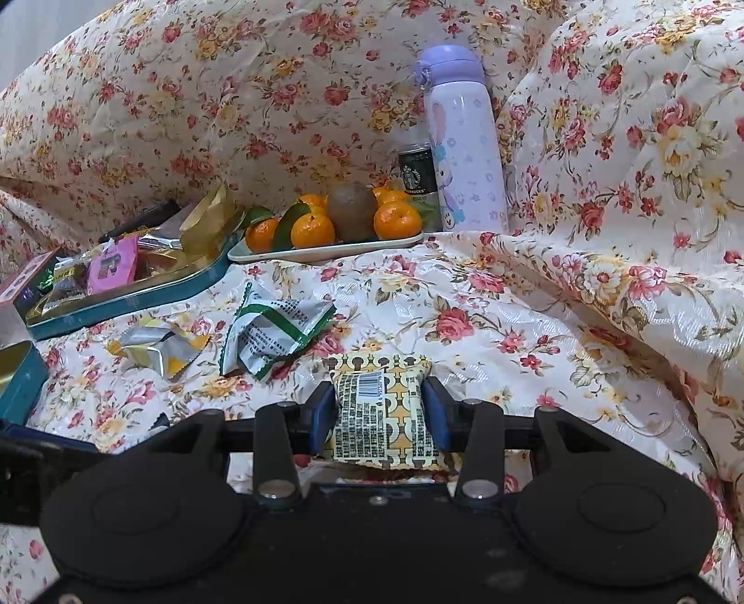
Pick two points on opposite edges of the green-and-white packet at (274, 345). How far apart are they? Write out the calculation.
Physical size ~ 4.7 cm
Endpoints: (266, 379), (286, 300)
Size in pixels = sqrt((286 - 266)**2 + (379 - 300)**2) = 81 px
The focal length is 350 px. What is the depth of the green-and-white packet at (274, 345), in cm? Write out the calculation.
Distance = focal length * physical size / size in pixels = 350 * 4.7 / 81 = 20.3 cm
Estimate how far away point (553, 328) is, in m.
0.181
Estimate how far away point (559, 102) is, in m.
0.224
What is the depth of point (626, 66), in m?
0.138
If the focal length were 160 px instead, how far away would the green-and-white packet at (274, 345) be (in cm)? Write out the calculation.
Distance = focal length * physical size / size in pixels = 160 * 4.7 / 81 = 9.3 cm
